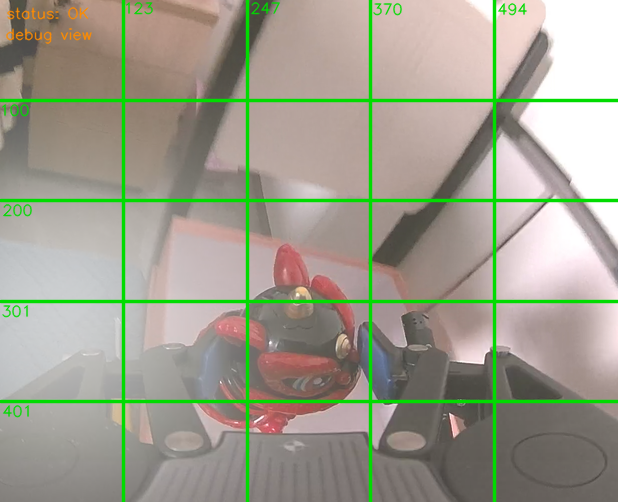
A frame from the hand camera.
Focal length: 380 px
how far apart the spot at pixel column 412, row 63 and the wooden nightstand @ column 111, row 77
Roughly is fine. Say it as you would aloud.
Seven hundred thirty-five millimetres
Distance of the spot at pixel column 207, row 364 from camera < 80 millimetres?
No
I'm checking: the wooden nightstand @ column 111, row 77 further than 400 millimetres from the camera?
Yes
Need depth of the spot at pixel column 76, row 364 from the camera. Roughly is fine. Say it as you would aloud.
Eighty millimetres
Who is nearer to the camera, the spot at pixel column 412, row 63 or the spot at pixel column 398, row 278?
The spot at pixel column 412, row 63
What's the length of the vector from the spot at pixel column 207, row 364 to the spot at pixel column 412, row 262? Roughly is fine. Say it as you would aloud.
Four hundred eighty-two millimetres
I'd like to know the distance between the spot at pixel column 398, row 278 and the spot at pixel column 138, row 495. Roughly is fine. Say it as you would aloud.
Four hundred eighty-five millimetres
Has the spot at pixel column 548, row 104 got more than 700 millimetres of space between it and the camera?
No
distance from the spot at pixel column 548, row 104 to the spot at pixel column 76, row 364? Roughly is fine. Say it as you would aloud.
Five hundred thirty-eight millimetres
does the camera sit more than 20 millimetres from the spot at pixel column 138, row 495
Yes
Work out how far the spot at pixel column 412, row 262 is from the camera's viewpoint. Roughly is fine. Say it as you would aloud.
Five hundred fifty millimetres
